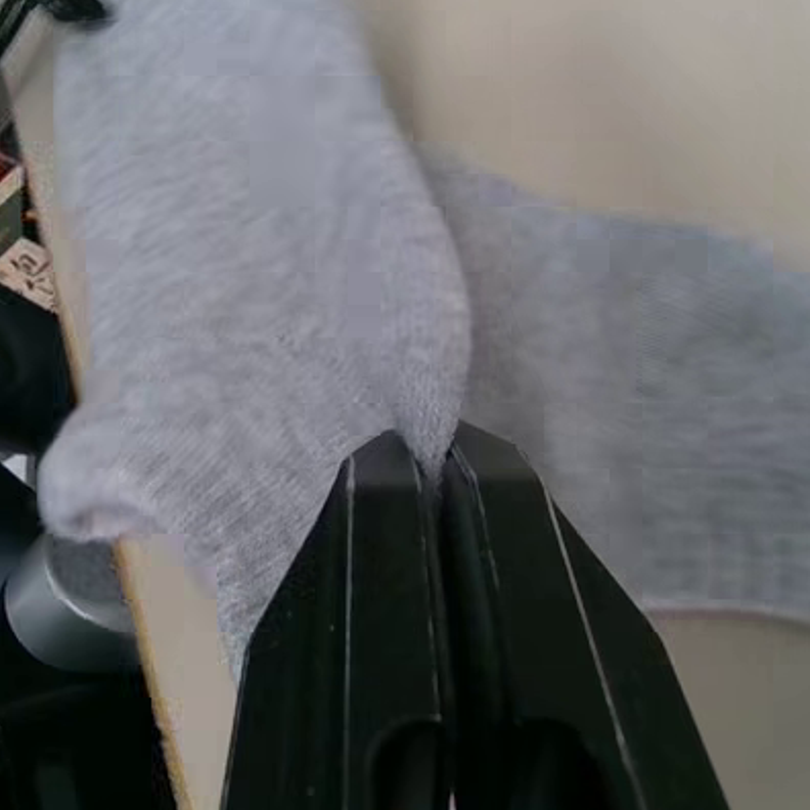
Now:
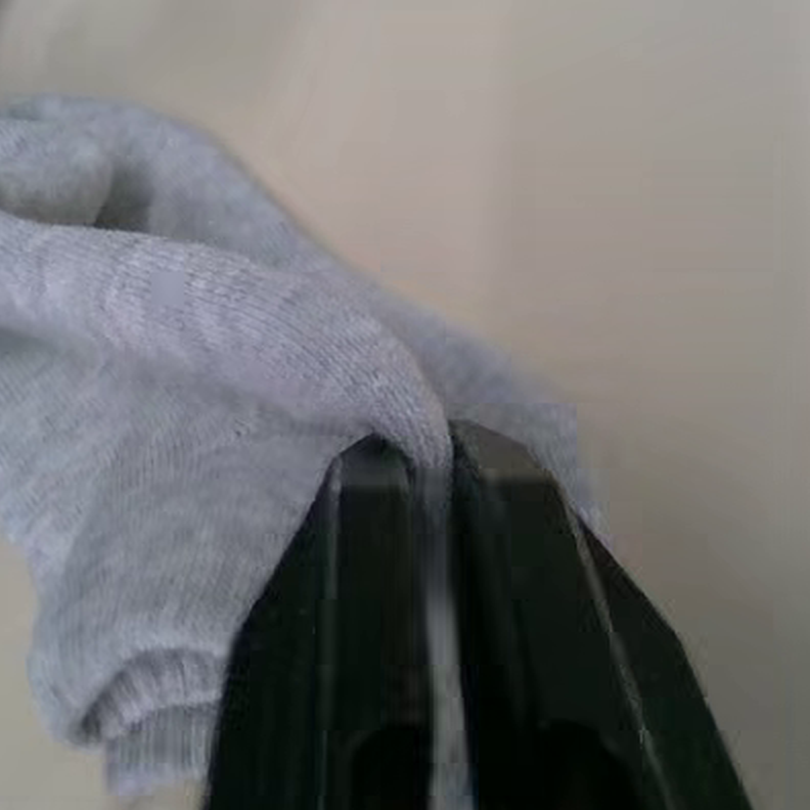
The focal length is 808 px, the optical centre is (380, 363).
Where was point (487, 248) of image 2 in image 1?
[665, 155]
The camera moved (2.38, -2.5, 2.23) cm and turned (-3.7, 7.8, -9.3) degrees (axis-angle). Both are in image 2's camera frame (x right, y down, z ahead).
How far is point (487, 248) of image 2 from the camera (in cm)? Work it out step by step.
Same point in image 1: (665, 155)
Lens distortion: small
Corrected for the turn = (665, 155) rotated by (3.7, -7.8, 9.3) degrees = (583, 147)
Disparity in y = 147 - 248 = -101 px
Pixels from centre = 147 - 363 = -216 px
Depth = (focal length * move down - pixels from centre * move ahead) / disparity = (808 * (-2.5) - (-216) * 2.23) / (-101) = (-2020 - (-481.68)) / (-101) = -1538.32 / (-101) = 15.2 cm
